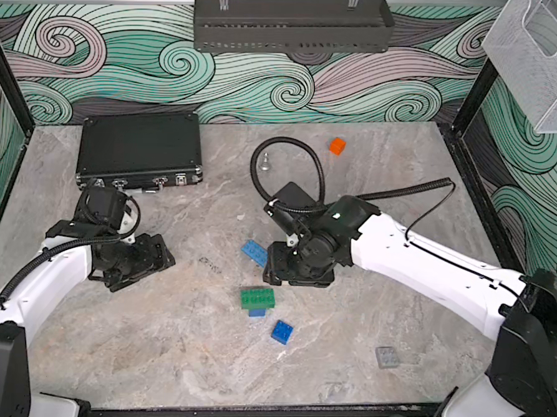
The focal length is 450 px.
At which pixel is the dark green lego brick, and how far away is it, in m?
(251, 299), 0.866 m
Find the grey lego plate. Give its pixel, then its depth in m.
(387, 356), 0.831 m
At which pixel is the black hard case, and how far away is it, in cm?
(164, 143), 109.1 cm
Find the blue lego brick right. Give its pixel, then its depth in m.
(281, 331), 0.861 m
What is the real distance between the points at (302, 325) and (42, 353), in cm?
49.9
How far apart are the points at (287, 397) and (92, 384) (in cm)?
35.2
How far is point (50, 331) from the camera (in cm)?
88.2
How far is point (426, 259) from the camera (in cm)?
50.9
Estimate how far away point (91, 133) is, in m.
1.156
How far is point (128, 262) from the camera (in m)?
0.759
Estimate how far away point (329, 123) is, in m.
1.257
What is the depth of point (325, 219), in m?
0.592
